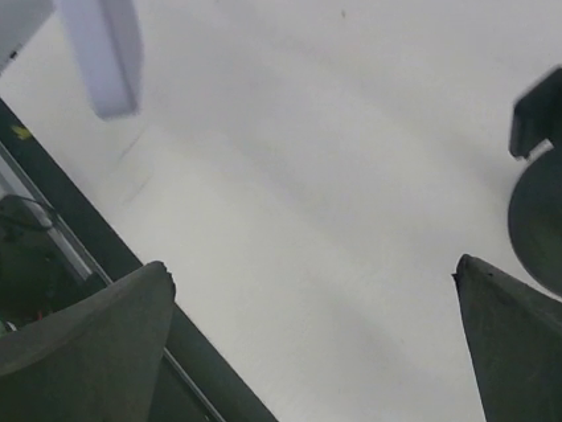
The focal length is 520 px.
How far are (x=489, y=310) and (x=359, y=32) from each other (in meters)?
0.350

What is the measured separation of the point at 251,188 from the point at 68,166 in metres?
0.202

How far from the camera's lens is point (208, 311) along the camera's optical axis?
0.410 m

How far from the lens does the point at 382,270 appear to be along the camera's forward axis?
0.364m

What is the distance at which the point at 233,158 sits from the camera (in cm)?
43.8

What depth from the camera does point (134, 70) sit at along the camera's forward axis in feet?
0.496

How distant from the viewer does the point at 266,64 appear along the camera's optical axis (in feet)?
1.482

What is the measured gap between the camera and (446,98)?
37.9cm

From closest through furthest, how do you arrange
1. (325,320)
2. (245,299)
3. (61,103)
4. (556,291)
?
(556,291)
(325,320)
(245,299)
(61,103)

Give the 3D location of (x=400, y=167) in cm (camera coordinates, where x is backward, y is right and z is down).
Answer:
(-37.9, 8.9, -3.2)

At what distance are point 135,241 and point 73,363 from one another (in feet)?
1.226

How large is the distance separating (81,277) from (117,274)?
3.3cm

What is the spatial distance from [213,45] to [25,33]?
28.7 cm

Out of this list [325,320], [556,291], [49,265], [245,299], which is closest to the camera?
[556,291]

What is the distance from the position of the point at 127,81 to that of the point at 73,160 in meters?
0.401

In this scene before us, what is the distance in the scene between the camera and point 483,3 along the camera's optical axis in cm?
38.7

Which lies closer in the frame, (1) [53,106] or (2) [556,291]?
(2) [556,291]

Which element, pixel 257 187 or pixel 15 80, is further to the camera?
pixel 15 80

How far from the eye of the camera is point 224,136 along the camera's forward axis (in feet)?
1.471

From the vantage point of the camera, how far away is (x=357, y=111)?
40.4 cm

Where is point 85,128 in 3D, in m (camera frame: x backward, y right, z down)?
(-0.515, -0.189, -0.080)

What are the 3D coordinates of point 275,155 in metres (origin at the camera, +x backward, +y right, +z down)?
(-0.423, -0.004, -0.045)
